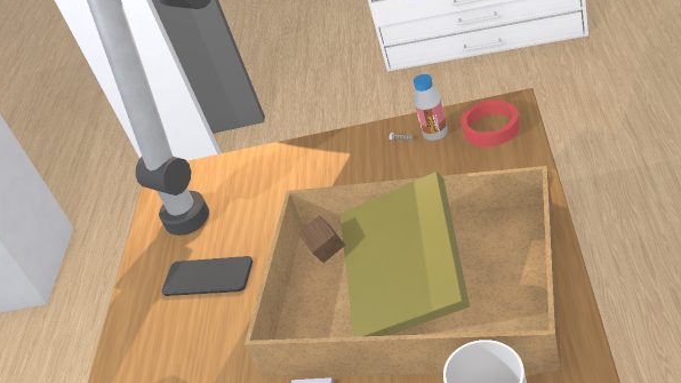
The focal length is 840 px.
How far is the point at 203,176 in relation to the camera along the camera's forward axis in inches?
61.15

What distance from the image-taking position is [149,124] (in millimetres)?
1324

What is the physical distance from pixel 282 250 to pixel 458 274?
295 millimetres

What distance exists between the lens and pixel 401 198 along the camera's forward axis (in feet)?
3.982

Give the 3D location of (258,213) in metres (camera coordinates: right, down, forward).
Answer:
(-0.140, 0.037, 1.435)

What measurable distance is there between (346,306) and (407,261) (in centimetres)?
12.8

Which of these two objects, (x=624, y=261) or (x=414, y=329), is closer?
(x=414, y=329)

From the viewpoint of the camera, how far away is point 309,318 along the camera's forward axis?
122.8 centimetres

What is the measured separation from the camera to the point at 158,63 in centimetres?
285.4

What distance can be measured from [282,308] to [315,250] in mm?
116

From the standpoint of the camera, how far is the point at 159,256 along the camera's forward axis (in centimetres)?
142.0

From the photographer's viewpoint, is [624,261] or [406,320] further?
[624,261]

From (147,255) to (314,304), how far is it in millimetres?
349

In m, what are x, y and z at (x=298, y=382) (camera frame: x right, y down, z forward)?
(-0.057, 0.258, 1.143)

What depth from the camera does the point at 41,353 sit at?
2.682 meters

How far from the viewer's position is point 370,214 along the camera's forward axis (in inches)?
48.53
